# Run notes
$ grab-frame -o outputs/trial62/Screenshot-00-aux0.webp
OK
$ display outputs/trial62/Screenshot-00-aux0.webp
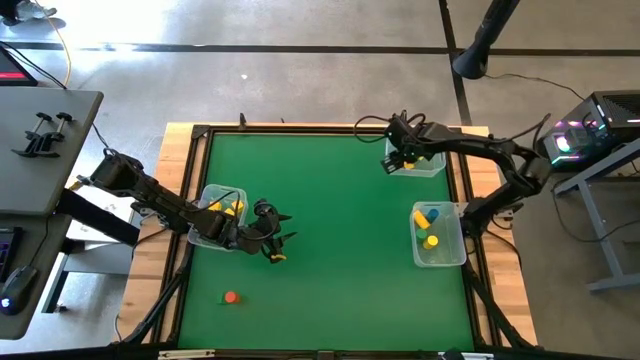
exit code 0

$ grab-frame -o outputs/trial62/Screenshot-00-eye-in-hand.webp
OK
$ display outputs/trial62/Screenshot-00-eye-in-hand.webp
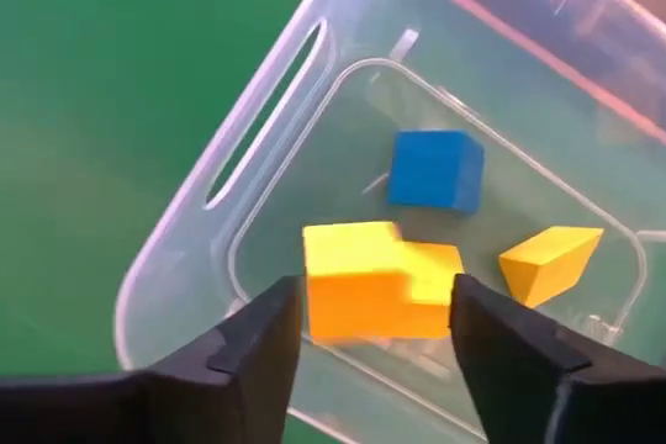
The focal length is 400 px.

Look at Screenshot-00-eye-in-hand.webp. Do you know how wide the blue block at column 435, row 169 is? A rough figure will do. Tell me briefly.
Something like 38 mm.
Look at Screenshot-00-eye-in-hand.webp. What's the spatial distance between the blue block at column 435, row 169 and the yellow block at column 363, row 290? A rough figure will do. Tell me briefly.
Somewhere around 61 mm.
